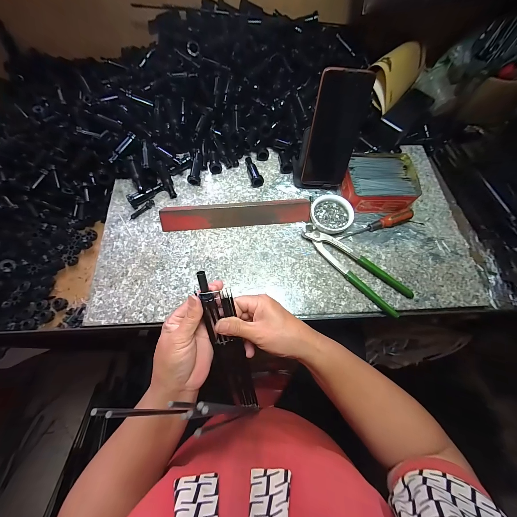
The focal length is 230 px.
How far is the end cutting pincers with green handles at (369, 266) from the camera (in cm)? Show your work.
Edge pixels: (305, 224), (409, 298)
Physical span across the view ~ 21.1 cm
Span in pixels = sqrt((409 - 305)**2 + (298 - 224)**2) = 128 px
Depth = focal length * physical span / span in pixels = 230 * 21.1 / 128 = 37.9 cm
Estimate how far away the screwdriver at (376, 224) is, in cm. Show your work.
Edge pixels: (337, 238), (413, 213)
Physical span across the view ~ 14.1 cm
Span in pixels = sqrt((413 - 337)**2 + (238 - 213)**2) = 80 px
Depth = focal length * physical span / span in pixels = 230 * 14.1 / 80 = 40.5 cm
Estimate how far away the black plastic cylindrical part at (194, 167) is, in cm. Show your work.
Edge pixels: (198, 149), (193, 185)
Physical span across the view ~ 7.0 cm
Span in pixels = sqrt((198 - 193)**2 + (185 - 149)**2) = 36 px
Depth = focal length * physical span / span in pixels = 230 * 7.0 / 36 = 44.7 cm
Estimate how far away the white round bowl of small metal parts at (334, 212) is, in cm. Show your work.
Edge pixels: (309, 214), (354, 214)
Physical span across the view ~ 7.9 cm
Span in pixels = 354 - 309 = 45 px
Depth = focal length * physical span / span in pixels = 230 * 7.9 / 45 = 40.4 cm
